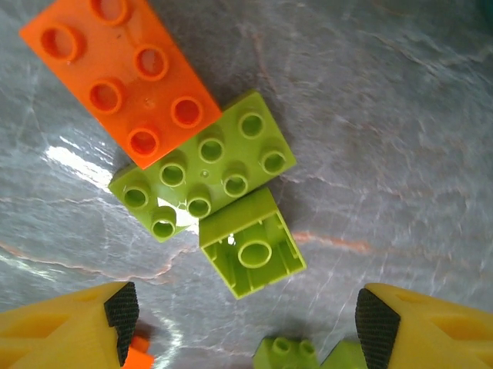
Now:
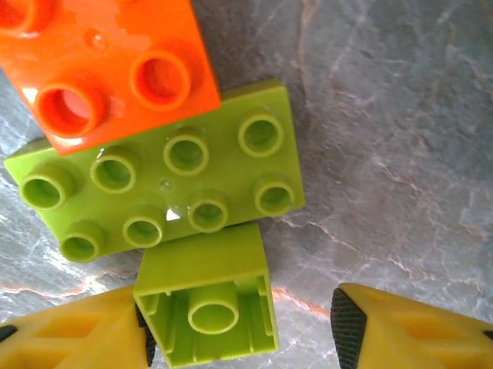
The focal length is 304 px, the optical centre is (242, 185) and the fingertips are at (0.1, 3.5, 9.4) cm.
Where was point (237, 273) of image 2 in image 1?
[260, 216]
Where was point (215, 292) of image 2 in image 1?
[250, 235]
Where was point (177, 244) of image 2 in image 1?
[221, 212]
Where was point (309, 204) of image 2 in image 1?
[303, 163]
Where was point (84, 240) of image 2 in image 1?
[165, 222]
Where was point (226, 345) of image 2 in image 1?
[270, 273]
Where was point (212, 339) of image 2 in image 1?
[259, 271]
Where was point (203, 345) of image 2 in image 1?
[255, 276]
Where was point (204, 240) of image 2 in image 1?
[237, 205]
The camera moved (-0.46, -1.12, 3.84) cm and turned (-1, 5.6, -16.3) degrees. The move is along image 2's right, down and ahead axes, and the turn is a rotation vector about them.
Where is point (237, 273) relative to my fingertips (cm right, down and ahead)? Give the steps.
Match in image 1: (260, 216)
Lens distortion: small
Corrected for the turn = (260, 216) rotated by (1, -5.6, 16.3) degrees = (222, 210)
Disparity in y = 210 - 273 = -63 px
Pixels from centre = 210 - 185 = 25 px
Depth = (focal length * move down - pixels from centre * move ahead) / disparity = (304 * (-1.12) - 25 * 3.84) / (-63) = (-340.48 - 96) / (-63) = -436.48 / (-63) = 6.9 cm
Right of the camera = (x - centre x) * depth / focal length = (237 - 242) * 6.9 / 304 = -0.1 cm
Down from the camera = (y - centre y) * depth / focal length = (273 - 185) * 6.9 / 304 = 2.0 cm
Offset = (right, down, depth) - fingertips = (-0.1, 2.0, 6.9) - (0.1, 3.5, 9.4) = (-0.2, -1.5, -2.5) cm
Would the fingertips close on that exact spot? no
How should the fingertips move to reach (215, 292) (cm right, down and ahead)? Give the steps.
Match in image 1: (250, 235)
Lens distortion: small
Corrected for the turn = (250, 235) rotated by (1, -5.6, 16.3) degrees = (207, 226)
Disparity in y = 226 - 292 = -66 px
Pixels from centre = 226 - 185 = 41 px
Depth = (focal length * move down - pixels from centre * move ahead) / disparity = (304 * (-1.12) - 41 * 3.84) / (-66) = (-340.48 - 157.44) / (-66) = -497.92 / (-66) = 7.5 cm
Right of the camera = (x - centre x) * depth / focal length = (215 - 242) * 7.5 / 304 = -0.7 cm
Down from the camera = (y - centre y) * depth / focal length = (292 - 185) * 7.5 / 304 = 2.6 cm
Offset = (right, down, depth) - fingertips = (-0.7, 2.6, 7.5) - (0.1, 3.5, 9.4) = (-0.8, -0.9, -1.9) cm
Would the fingertips close on that exact spot? maybe
